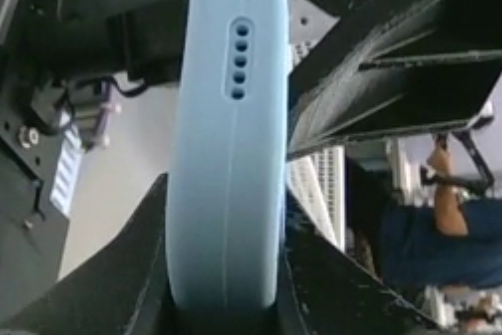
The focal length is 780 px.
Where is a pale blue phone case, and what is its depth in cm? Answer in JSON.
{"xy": [226, 186], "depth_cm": 8.5}
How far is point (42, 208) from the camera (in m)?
0.522
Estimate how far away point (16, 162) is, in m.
0.501
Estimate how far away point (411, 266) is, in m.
2.926
